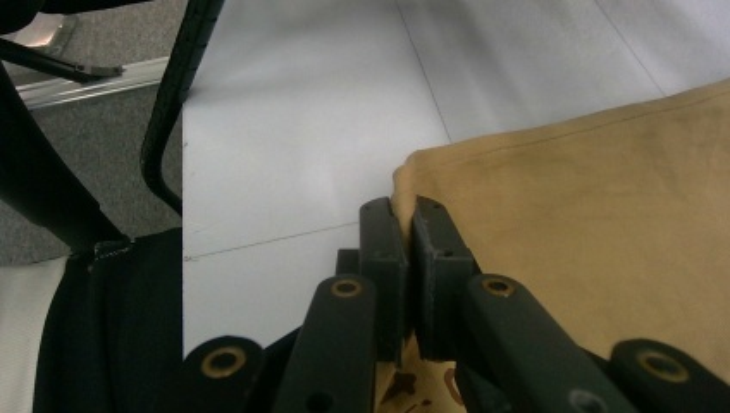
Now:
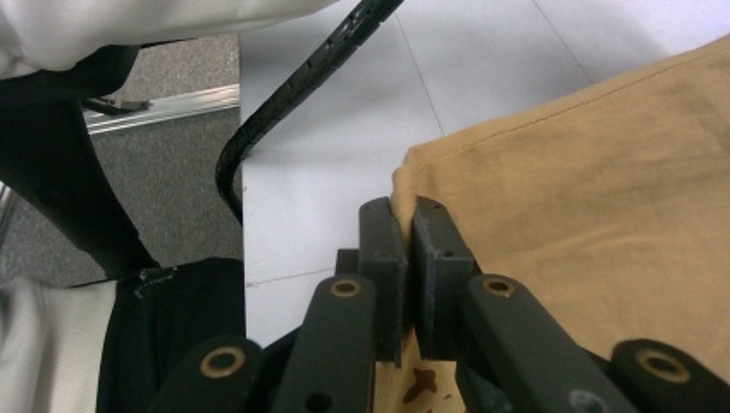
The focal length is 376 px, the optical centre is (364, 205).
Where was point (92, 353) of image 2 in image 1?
[32, 337]
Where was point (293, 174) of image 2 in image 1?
[244, 127]
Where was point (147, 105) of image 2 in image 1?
[120, 71]
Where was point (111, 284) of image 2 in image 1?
[61, 260]
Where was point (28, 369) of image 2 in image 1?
out of view
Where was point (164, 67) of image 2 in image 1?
[136, 30]
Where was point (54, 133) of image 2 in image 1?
out of view
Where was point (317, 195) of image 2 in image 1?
[272, 150]
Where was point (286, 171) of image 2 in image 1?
[236, 123]
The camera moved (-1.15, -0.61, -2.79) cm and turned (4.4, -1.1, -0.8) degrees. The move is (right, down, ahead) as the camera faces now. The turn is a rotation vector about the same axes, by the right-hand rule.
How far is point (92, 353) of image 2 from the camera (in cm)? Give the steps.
In image 1: (32, 337)
Lens distortion: small
Corrected for the turn = (32, 337) rotated by (-4.4, 1.1, 0.8) degrees = (33, 363)
Parallax in x = 33 − 92 = -59 px
Pixels from centre = 33 − 364 = -331 px
Depth = (focal length × move right − pixels from centre × move ahead) / parallax = (376 × (-1.15) − (-331) × (-2.79)) / (-59) = (-432.4 − 923.49) / (-59) = -1355.89 / (-59) = 23.0 cm
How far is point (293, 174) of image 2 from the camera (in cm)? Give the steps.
In image 1: (244, 127)
Lens distortion: small
Corrected for the turn = (244, 127) rotated by (-4.4, 1.1, 0.8) degrees = (254, 155)
Parallax in x = 254 − 293 = -39 px
Pixels from centre = 254 − 364 = -110 px
Depth = (focal length × move right − pixels from centre × move ahead) / parallax = (376 × (-1.15) − (-110) × (-2.79)) / (-39) = (-432.4 − 306.9) / (-39) = -739.3 / (-39) = 19.0 cm
